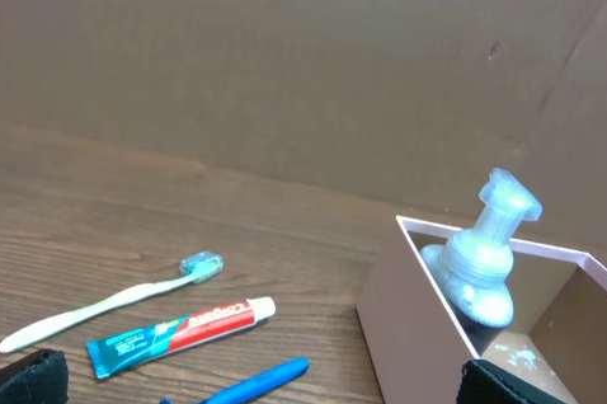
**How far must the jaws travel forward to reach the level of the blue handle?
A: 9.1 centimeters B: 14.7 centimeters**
B: 14.7 centimeters

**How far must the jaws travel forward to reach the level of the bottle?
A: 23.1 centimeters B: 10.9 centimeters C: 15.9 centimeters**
C: 15.9 centimeters

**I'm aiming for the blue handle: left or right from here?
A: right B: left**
A: right

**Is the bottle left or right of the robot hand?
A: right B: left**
A: right

